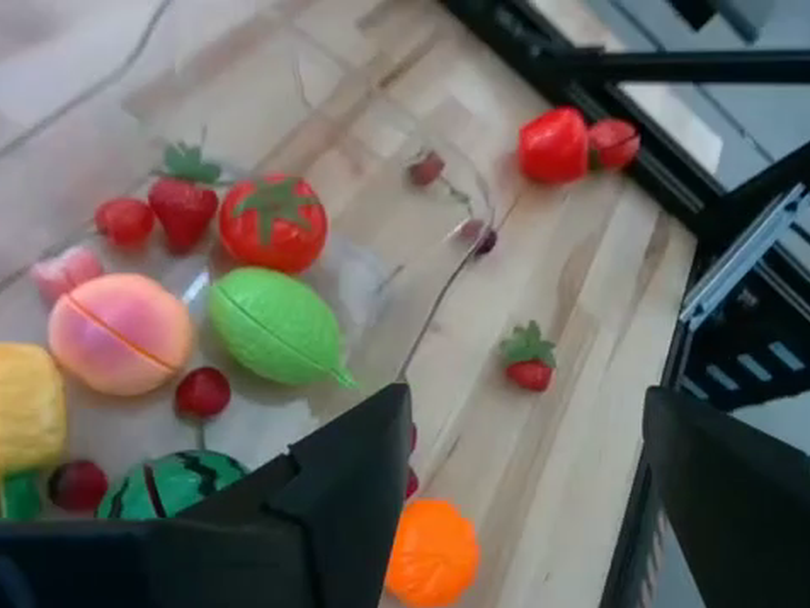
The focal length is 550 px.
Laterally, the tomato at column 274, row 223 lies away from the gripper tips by 4 inches left.
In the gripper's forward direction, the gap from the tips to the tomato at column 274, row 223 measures 7 inches.
